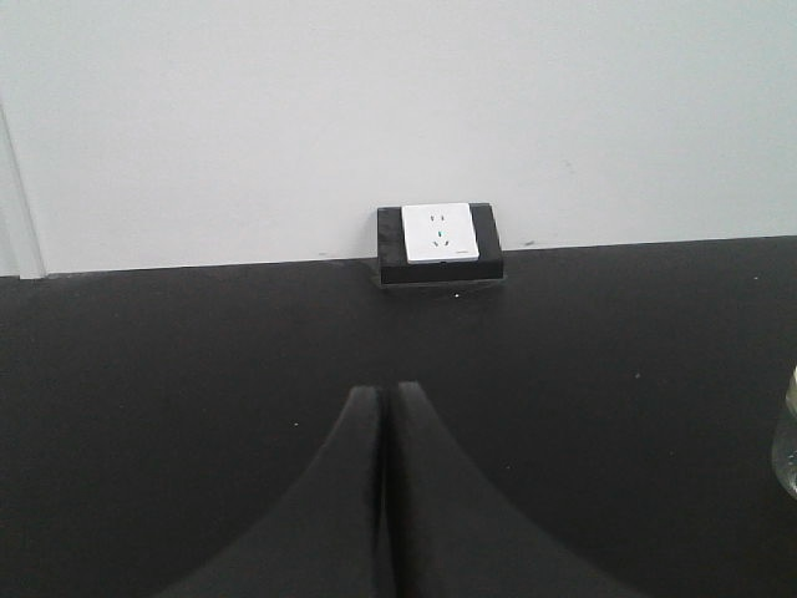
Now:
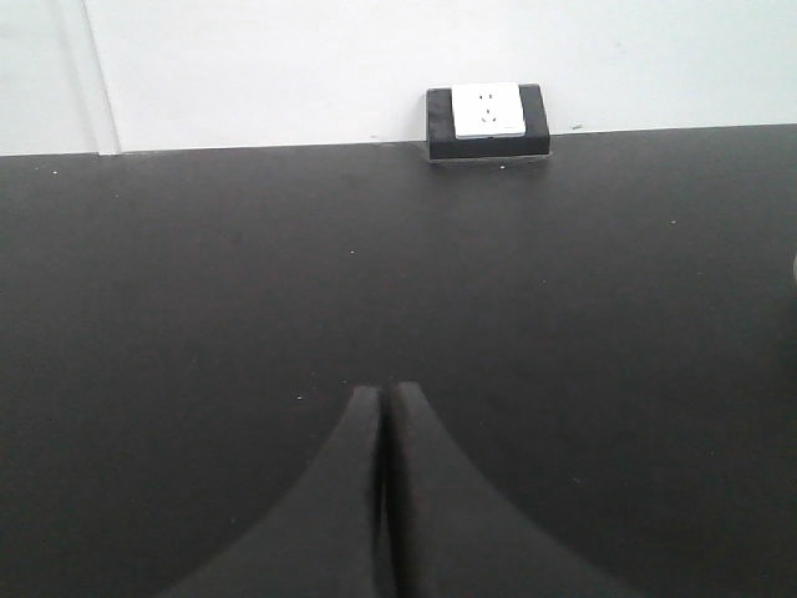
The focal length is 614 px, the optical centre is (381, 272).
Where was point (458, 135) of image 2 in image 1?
[410, 260]
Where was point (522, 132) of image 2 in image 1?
[475, 257]
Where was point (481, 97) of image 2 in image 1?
[432, 219]
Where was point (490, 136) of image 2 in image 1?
[442, 261]
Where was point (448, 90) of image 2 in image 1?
[399, 209]
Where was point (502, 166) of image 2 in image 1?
[456, 294]
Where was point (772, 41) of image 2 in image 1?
[717, 161]
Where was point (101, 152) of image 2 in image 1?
[23, 276]
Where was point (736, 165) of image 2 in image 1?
[691, 292]
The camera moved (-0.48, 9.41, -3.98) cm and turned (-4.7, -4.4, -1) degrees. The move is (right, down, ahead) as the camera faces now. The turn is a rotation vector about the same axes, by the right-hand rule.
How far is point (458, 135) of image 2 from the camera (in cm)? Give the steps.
Same point in image 1: (410, 260)
Lens distortion: small
Corrected for the turn = (410, 260) rotated by (4.7, 4.4, 1) degrees = (458, 210)
Parallax in y = 210 - 135 = 75 px
Pixels from centre = 210 - 272 = -62 px
Depth = (focal length × move down - pixels from centre × move ahead) / parallax = (614 × 9.41 - (-62) × (-3.98)) / 75 = (5777.74 - 246.76) / 75 = 5530.98 / 75 = 73.7 cm
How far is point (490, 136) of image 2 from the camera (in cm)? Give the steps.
Same point in image 1: (442, 261)
Lens distortion: small
Corrected for the turn = (442, 261) rotated by (4.7, 4.4, 1) degrees = (491, 212)
Parallax in y = 212 - 136 = 76 px
Pixels from centre = 212 - 272 = -60 px
Depth = (focal length × move down - pixels from centre × move ahead) / parallax = (614 × 9.41 - (-60) × (-3.98)) / 76 = (5777.74 - 238.8) / 76 = 5538.94 / 76 = 72.9 cm
